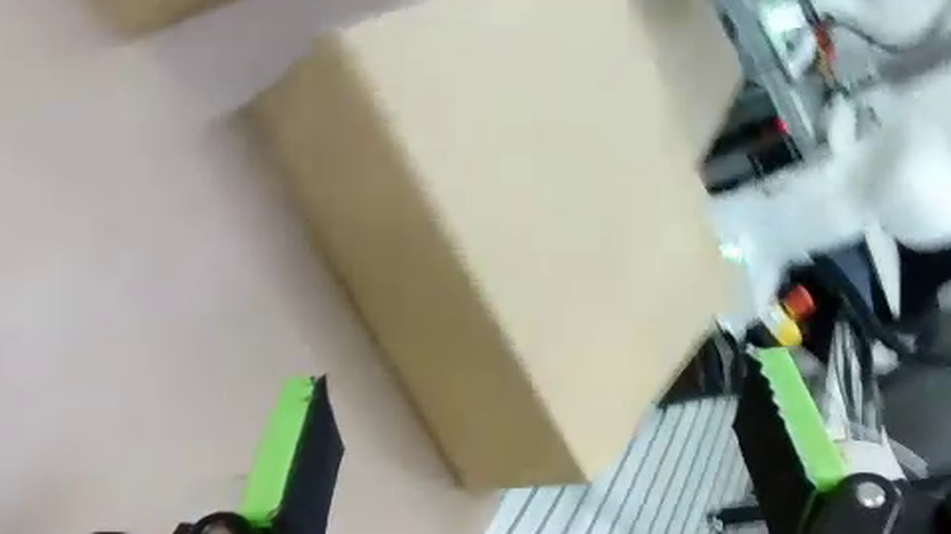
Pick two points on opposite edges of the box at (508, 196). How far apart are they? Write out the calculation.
Real span ≈ 24.8 cm
Opposite edges: (415, 4), (627, 439)
Span in the image = sqrt((627 - 415)^2 + (439 - 4)^2) = 484 px
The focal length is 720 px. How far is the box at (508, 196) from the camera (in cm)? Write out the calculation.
Distance = focal length * real span / span in the image = 720 * 24.8 / 484 = 36.9 cm
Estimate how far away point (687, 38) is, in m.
0.864
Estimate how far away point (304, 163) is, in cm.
34.6
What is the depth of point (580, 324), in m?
0.362
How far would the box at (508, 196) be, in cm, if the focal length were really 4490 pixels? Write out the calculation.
Distance = focal length * real span / span in the image = 4490 * 24.8 / 484 = 230.1 cm
